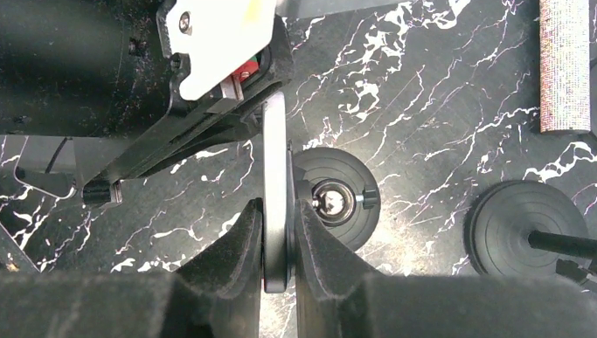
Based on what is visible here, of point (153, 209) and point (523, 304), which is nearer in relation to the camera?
point (523, 304)

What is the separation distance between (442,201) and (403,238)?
55mm

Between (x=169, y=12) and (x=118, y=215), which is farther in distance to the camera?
(x=118, y=215)

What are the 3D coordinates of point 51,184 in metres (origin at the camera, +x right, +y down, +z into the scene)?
(-0.265, 0.017, 0.393)

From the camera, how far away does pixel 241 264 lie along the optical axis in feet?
0.276

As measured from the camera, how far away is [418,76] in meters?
0.397

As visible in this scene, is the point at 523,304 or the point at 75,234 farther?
the point at 75,234

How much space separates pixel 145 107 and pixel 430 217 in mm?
343

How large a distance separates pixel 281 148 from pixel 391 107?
29.3cm

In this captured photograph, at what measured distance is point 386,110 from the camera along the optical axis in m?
0.395

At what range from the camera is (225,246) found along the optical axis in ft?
0.312

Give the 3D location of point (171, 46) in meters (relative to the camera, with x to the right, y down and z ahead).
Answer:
(-0.032, -0.030, 0.092)

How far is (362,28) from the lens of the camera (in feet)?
1.316

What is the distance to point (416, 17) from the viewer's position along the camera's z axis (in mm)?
401

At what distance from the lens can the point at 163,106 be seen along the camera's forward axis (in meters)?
0.093

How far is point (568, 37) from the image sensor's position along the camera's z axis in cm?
35.8

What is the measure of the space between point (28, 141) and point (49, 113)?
1.239ft
